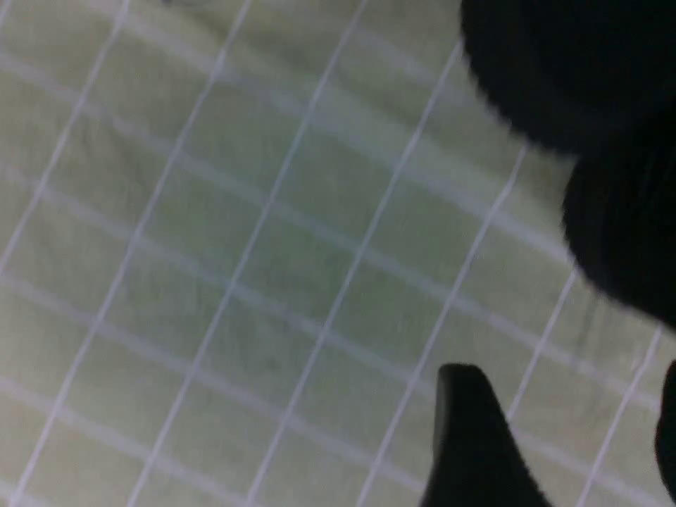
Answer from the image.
What's the z-distance of the spot at (x=241, y=177) from the camera? -> 11.9 in
What's the z-distance of the spot at (x=115, y=351) from the camera? -> 11.6 in
What's the z-distance of the spot at (x=386, y=349) from the camera? -> 12.1 in
What's the z-distance of the spot at (x=341, y=364) from the camera? -> 12.0 in
What's the z-distance of the spot at (x=8, y=332) from the camera? -> 11.3 in
What's the z-distance of the spot at (x=547, y=396) from the camera? -> 12.2 in
The spot at (x=546, y=220) — depth? -> 12.2 in
